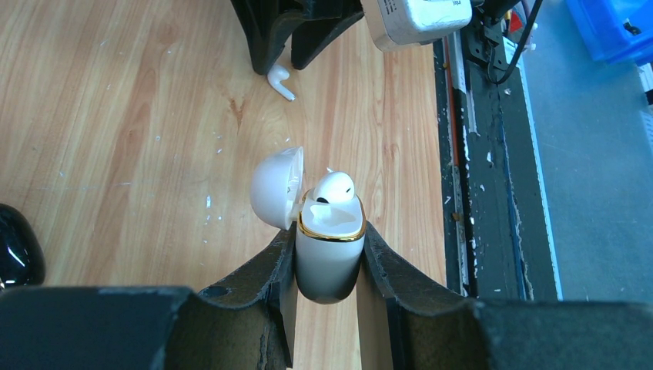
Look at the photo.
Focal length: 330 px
Along the viewing direction, how far away is the spot at pixel column 490, row 186 in mm?
That's 362mm.
Along the viewing direction, how far away is the spot at pixel column 534, row 272 in mm?
That's 351mm.
Along the viewing direction, how far away is the spot at pixel column 170, row 43 in mm?
That's 244mm.
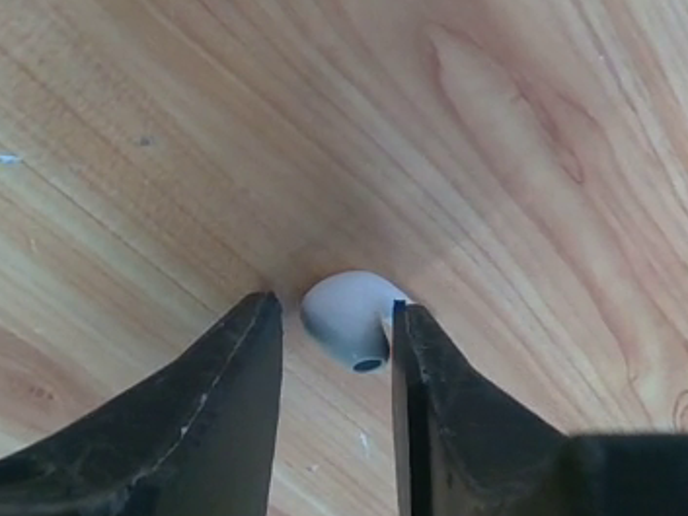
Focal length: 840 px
Along the viewing direction, how far away is the spot at pixel column 566, row 411 in mm?
That's 198mm.
Along the viewing direction, how far away is the spot at pixel column 659, row 370 in mm?
That's 202mm.
Along the viewing direction, how far away is the spot at pixel column 476, row 67 in mm?
That's 140mm.
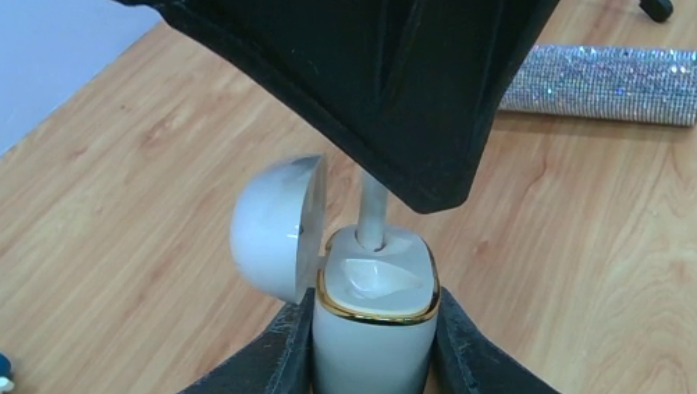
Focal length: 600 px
Along the viewing direction, how far away is the spot at pixel column 512, row 52 in mm?
That's 101mm.
Along the viewing direction, how far away is the spot at pixel column 475, row 130 in mm?
That's 114mm.
Along the viewing direction, how far away is the spot at pixel column 404, row 318 in mm?
That's 98mm.
